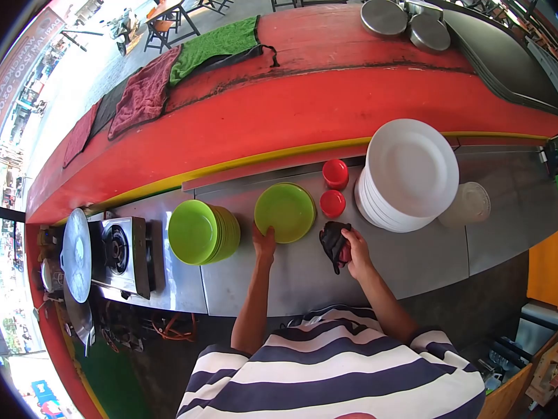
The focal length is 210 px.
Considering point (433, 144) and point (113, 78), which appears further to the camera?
point (113, 78)

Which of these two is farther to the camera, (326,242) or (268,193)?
(268,193)

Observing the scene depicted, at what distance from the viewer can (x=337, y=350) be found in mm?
306

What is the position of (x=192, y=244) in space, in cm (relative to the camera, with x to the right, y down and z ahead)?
(-23.5, 9.4, 54.0)

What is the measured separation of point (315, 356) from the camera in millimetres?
298

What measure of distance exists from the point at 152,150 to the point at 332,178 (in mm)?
505

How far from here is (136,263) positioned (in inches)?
29.03

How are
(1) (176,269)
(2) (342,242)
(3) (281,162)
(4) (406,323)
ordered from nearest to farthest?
(4) (406,323) → (2) (342,242) → (3) (281,162) → (1) (176,269)

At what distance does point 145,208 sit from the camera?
0.863m

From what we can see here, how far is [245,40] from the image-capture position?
0.362 m

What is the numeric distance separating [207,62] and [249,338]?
60.6 cm

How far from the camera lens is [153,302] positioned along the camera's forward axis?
2.561 feet

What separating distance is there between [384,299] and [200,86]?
60.0 centimetres

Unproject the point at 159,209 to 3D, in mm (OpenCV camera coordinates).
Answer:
(-539, 0, 859)

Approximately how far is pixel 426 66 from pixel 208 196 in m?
0.797

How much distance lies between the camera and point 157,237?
0.829 meters

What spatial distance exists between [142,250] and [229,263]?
1.349ft

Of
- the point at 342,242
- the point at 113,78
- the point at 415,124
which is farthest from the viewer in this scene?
the point at 113,78

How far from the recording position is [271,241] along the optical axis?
0.579 metres

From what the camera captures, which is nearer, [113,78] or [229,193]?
[229,193]

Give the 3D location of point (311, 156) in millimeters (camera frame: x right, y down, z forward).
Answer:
(105, -170, 675)

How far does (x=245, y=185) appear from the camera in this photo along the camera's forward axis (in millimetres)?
765

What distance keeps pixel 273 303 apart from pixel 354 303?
284 mm
